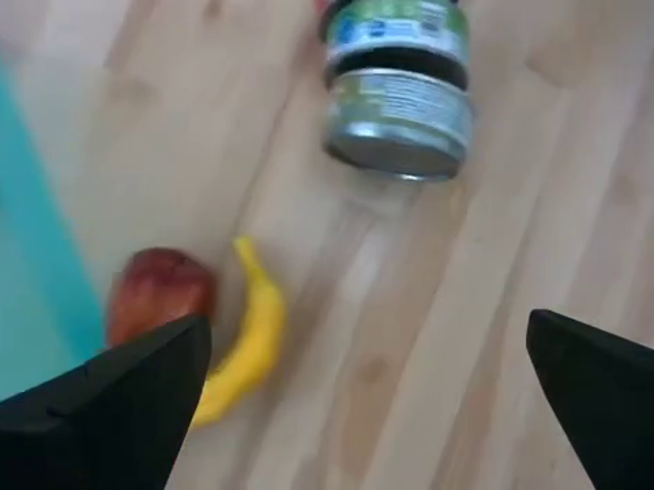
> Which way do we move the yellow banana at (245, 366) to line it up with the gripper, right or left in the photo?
right
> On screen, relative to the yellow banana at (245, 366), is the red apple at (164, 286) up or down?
up
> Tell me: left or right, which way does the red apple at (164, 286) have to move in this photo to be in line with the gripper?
right
